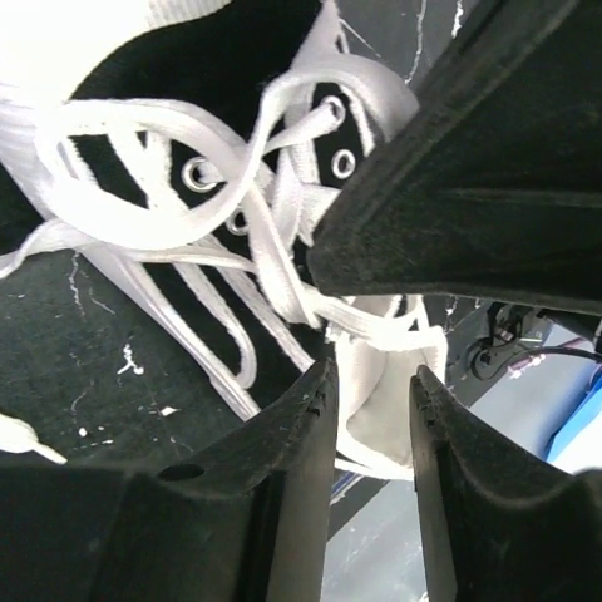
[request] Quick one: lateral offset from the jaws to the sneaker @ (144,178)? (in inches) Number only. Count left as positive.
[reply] +2.1
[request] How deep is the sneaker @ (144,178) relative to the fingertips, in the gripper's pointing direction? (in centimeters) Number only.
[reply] 2.4
